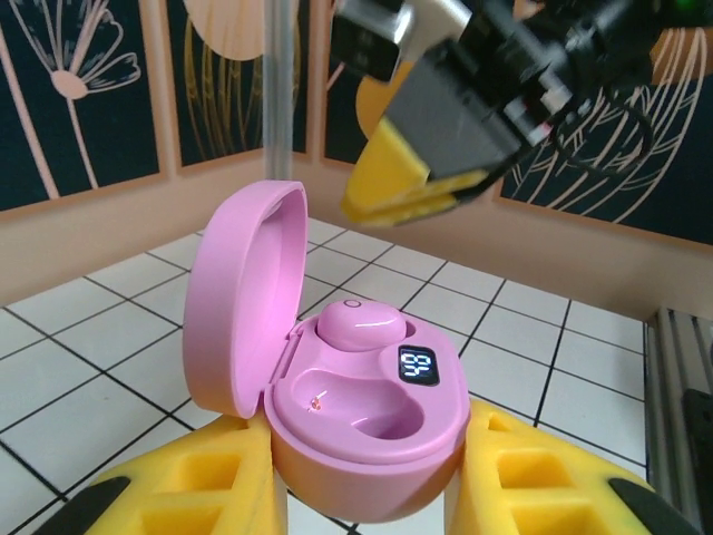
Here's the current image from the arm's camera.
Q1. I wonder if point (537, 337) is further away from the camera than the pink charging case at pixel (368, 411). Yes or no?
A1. yes

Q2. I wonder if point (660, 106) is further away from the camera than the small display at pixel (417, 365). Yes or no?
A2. yes

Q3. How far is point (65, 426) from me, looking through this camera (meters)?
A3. 0.389 m

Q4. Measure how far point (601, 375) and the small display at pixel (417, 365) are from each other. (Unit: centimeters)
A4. 51.7 cm

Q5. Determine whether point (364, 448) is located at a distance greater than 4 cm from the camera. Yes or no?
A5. yes

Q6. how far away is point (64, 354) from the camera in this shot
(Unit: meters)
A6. 0.470 m

